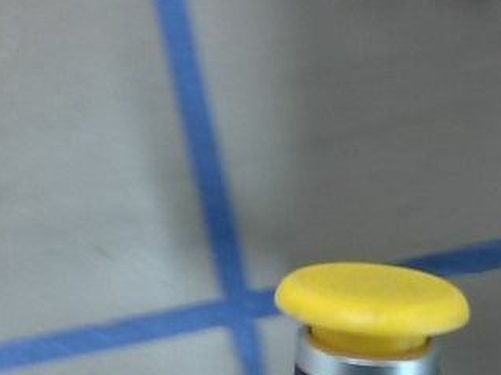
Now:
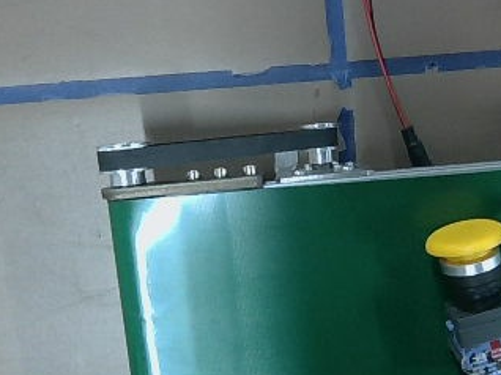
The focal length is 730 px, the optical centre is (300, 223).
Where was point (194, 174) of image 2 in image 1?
out of view
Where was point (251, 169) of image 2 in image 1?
out of view
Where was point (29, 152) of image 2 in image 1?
hidden
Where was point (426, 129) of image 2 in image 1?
out of view
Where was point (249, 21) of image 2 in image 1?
out of view
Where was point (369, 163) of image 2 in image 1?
out of view
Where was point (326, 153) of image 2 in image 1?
out of view
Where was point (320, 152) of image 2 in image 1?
out of view
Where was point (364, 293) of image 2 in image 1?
out of view
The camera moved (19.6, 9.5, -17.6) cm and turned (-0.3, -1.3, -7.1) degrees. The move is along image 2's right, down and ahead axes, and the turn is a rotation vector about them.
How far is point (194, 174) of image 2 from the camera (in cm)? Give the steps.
In image 1: out of view, so can't triangulate
Depth ≈ 36.8 cm
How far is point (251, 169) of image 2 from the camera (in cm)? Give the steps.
In image 1: out of view, so can't triangulate
Depth ≈ 36.6 cm
